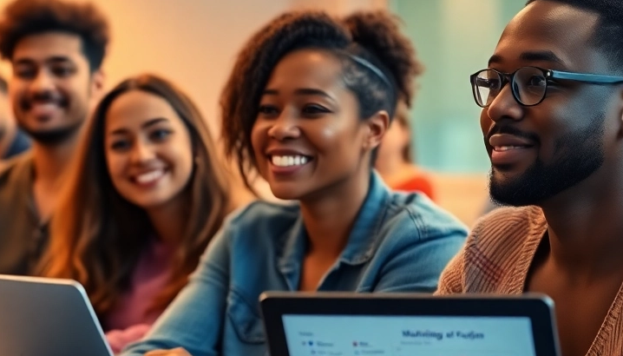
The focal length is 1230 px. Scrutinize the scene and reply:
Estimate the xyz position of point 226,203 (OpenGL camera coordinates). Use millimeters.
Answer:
(-203, -61, -2922)

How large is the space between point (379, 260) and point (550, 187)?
26.6 inches

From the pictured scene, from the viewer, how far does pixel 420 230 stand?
227 centimetres

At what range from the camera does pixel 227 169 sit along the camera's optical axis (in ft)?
9.68

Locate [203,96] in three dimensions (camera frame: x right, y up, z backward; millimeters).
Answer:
(-683, 513, -7777)

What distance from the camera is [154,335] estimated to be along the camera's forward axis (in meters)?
2.40

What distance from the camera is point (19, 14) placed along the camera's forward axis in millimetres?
3438

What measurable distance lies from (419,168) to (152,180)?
5.13 meters

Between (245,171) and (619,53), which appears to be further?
(245,171)

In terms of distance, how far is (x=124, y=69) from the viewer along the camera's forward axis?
7328 mm

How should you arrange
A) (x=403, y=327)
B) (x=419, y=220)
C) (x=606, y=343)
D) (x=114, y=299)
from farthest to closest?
(x=114, y=299) > (x=419, y=220) > (x=606, y=343) > (x=403, y=327)

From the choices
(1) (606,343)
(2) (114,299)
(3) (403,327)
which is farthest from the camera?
(2) (114,299)

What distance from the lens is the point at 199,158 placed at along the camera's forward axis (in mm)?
2926

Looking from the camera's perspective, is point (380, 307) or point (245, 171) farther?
point (245, 171)

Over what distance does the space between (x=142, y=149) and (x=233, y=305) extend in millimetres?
592

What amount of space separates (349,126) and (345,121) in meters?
0.01

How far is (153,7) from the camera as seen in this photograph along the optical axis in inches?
296

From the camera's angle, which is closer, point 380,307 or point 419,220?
point 380,307

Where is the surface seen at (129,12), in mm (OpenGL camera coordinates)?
(-1097, 998, -7390)

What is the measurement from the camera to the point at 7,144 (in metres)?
5.71

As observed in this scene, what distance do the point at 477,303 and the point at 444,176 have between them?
6.67 meters

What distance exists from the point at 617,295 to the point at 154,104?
1.54 meters

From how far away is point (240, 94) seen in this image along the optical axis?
8.14 feet
